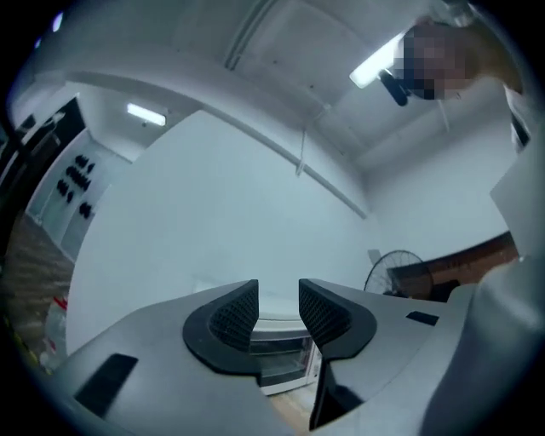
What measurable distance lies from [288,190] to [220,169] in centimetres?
49.8

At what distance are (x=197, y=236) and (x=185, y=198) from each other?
0.202 meters

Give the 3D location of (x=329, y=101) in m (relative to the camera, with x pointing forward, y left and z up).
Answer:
(1.296, -0.721, 1.535)

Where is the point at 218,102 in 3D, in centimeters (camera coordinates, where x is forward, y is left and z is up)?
(86.1, 50.4, 101.4)

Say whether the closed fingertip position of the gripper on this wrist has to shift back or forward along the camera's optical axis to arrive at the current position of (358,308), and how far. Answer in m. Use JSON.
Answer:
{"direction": "back", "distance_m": 0.064}

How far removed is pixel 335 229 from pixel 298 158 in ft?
2.384

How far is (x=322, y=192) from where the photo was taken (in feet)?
3.970

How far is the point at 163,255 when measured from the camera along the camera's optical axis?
0.437 metres

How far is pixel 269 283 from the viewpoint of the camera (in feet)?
2.116

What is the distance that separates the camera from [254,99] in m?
1.174

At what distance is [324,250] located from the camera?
0.948 meters

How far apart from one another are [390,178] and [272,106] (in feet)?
6.307

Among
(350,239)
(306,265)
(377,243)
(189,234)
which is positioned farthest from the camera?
(377,243)

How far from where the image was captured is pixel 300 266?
2.559 ft

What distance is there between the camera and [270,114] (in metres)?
1.195

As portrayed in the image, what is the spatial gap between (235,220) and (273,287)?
0.419 meters

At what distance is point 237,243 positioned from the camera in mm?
633

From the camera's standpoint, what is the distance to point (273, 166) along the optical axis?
38.44 inches

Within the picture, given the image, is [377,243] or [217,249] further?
[377,243]

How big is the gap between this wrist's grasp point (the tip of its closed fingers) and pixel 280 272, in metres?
0.646

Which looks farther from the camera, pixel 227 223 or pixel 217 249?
pixel 227 223

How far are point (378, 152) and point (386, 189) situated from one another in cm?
59.5

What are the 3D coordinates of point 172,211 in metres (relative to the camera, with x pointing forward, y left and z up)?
(0.516, 0.487, 0.027)

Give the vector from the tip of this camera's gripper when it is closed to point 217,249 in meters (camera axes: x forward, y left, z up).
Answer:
(0.465, 0.284, -0.099)

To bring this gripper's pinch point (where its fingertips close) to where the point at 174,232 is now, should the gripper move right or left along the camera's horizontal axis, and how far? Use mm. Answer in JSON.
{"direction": "left", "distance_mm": 466}

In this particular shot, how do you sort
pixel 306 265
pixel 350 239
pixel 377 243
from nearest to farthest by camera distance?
pixel 306 265, pixel 350 239, pixel 377 243

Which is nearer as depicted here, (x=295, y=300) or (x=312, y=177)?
(x=295, y=300)
